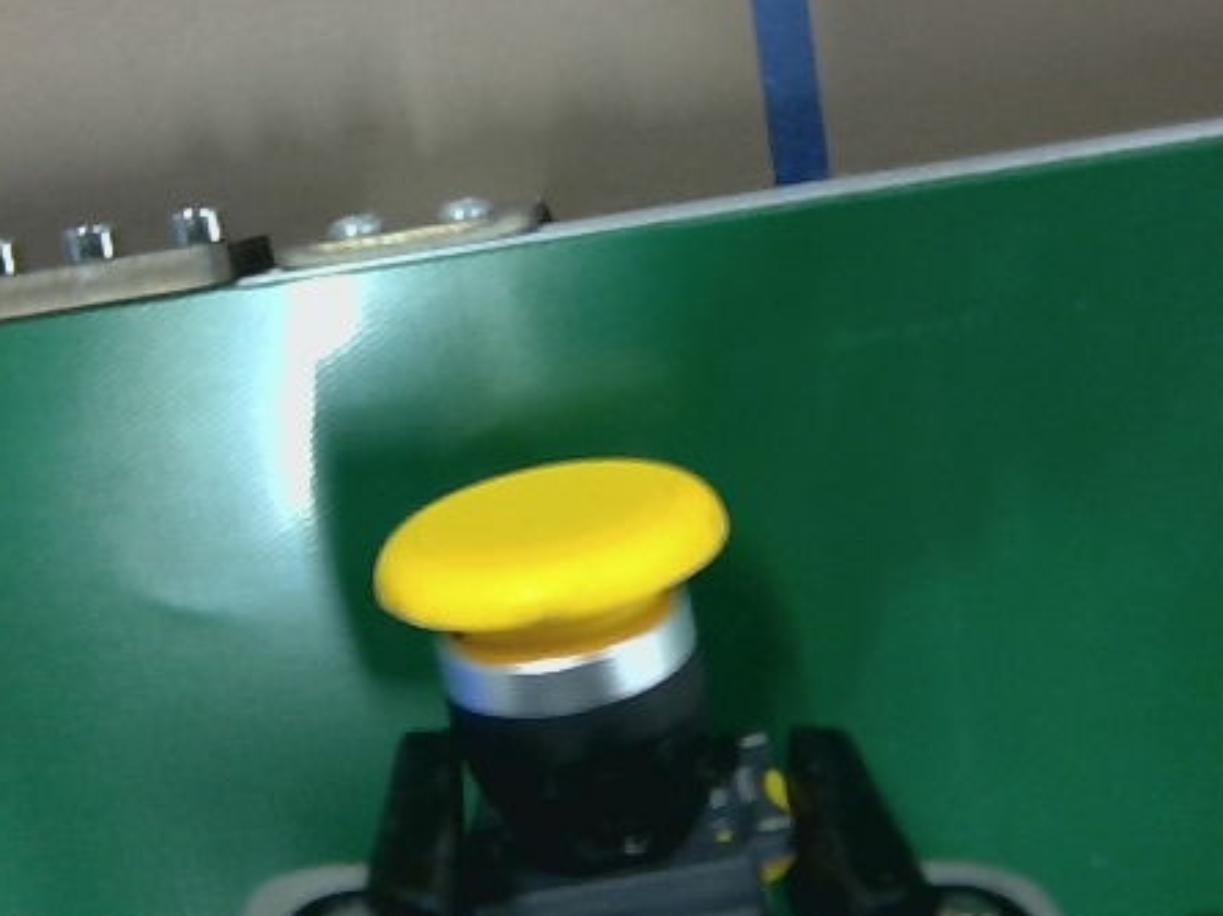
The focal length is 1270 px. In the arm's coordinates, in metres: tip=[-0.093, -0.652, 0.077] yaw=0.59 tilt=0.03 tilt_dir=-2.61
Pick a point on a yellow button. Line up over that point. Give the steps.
Yellow button: at (566, 549)
Going straight down, the gripper lands at: (643, 803)
Offset right in the image ≈ -0.008 m
Offset up in the image ≈ 0.038 m
Image right, in the arm's axes = (cos(yaw), sin(yaw)) = (cos(0.59), sin(0.59)) = (0.831, 0.556)
Image up, in the arm's axes = (-sin(yaw), cos(yaw)) = (-0.556, 0.831)
Move = offset right × image right + offset up × image up = -0.008 × (0.831, 0.556) + 0.038 × (-0.556, 0.831) = (-0.028, 0.027) m
Goal = tip + move = (-0.093, -0.652) + (-0.028, 0.027) = (-0.121, -0.625) m
Distance to move = √((-0.028)² + 0.027²) = 0.039 m
Lined up before the move (within 0.02 m)? 0.039 ≥ 0.02, so no
